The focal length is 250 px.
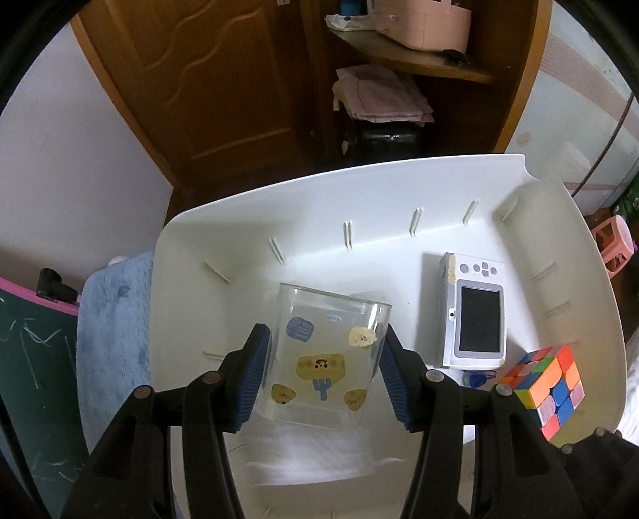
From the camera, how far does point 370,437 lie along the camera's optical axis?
145 mm

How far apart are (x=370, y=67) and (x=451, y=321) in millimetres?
929

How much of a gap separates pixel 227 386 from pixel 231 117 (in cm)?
112.2

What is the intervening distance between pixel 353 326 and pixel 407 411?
3.8 cm

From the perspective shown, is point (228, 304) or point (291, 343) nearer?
point (291, 343)

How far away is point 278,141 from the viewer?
3.458 feet

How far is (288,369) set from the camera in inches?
3.52

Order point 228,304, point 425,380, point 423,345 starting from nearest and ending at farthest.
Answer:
point 425,380
point 423,345
point 228,304

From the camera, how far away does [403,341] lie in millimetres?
172

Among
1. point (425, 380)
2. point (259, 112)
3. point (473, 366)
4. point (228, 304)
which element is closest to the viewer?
point (425, 380)

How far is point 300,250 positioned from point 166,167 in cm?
121.9

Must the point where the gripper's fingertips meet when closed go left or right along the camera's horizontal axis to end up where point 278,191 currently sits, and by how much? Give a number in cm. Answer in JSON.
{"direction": "left", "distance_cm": 2.4}

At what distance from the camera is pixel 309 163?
1.136 metres

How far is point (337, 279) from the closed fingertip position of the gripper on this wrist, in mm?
72

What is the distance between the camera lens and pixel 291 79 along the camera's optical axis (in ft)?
2.513

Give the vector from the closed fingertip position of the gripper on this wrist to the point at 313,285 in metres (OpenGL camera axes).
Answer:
(-0.005, 0.020, -0.066)

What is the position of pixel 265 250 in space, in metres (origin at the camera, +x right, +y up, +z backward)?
(-0.043, 0.013, -0.190)

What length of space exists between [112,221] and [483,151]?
121.4 centimetres

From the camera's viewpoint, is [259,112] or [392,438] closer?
[392,438]

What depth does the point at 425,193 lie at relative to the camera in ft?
0.529

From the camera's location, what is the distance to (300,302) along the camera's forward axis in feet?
0.306

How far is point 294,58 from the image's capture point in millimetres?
680

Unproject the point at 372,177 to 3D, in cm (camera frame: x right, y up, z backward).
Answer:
(3.2, 5.5, -14.2)

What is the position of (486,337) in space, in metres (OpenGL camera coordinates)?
(0.118, -0.051, -0.140)

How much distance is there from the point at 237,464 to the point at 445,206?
25.8 cm

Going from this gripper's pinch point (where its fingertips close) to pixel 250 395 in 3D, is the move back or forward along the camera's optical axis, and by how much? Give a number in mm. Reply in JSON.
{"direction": "back", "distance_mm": 51}

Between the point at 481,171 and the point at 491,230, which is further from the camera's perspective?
the point at 491,230
